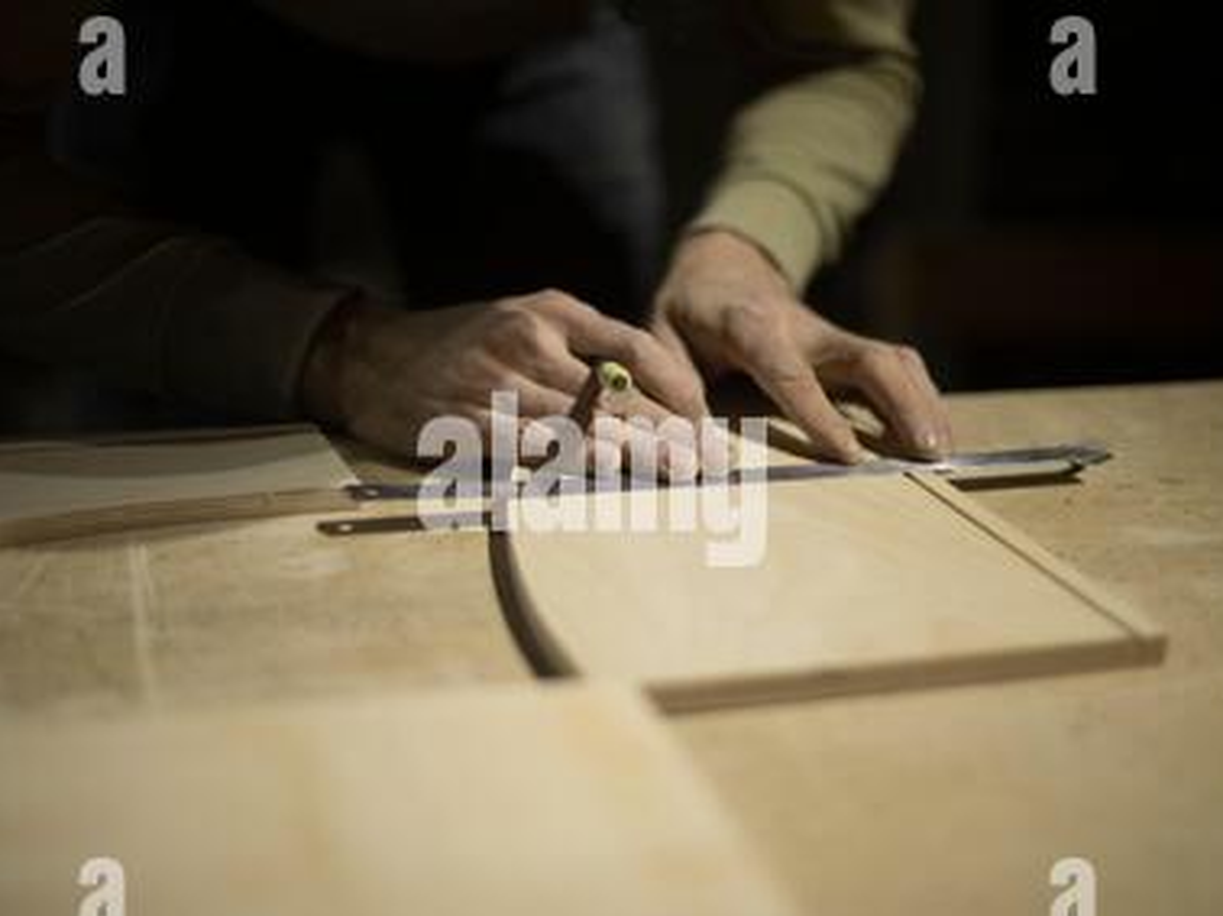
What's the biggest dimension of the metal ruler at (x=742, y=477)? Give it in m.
About 0.341 metres
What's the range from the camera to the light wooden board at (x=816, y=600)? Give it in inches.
About 29.2 inches
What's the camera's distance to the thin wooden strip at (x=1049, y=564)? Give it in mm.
About 769 millimetres
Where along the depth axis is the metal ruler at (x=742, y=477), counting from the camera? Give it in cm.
About 85.9 centimetres
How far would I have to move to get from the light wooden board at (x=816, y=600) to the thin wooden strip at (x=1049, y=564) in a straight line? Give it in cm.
About 9.5 centimetres
